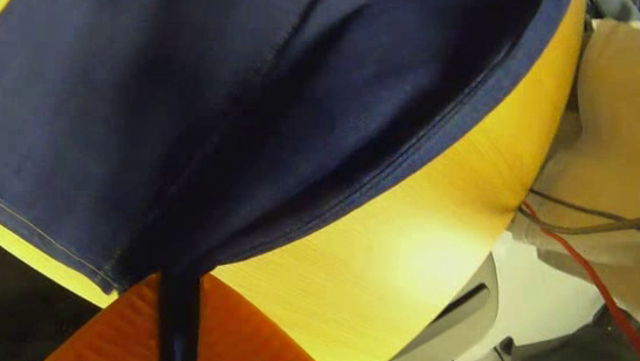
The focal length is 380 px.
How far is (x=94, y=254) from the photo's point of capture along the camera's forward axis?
0.211 metres

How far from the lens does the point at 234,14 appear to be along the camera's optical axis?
192mm

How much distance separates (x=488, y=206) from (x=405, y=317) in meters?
0.133

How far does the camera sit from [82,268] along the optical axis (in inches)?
8.34

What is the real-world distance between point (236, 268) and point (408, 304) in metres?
0.171

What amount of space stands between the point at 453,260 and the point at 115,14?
34.8cm

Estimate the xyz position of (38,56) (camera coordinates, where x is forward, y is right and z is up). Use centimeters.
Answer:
(16.4, -16.4, 8.3)

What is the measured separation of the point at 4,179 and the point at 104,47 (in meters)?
0.120

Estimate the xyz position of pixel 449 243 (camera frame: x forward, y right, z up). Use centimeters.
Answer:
(32.0, 12.0, -6.4)

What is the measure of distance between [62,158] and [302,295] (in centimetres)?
20.6

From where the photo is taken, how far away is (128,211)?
20.9cm

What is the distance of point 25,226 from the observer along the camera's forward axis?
0.621 ft

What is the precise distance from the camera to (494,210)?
1.088 feet

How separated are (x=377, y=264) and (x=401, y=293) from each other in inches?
2.04

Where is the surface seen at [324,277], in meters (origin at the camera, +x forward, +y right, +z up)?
(0.281, 0.008, -0.083)

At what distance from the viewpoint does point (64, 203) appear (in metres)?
0.195

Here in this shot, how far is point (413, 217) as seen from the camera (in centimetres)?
29.5

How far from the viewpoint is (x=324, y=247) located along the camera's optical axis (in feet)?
0.895
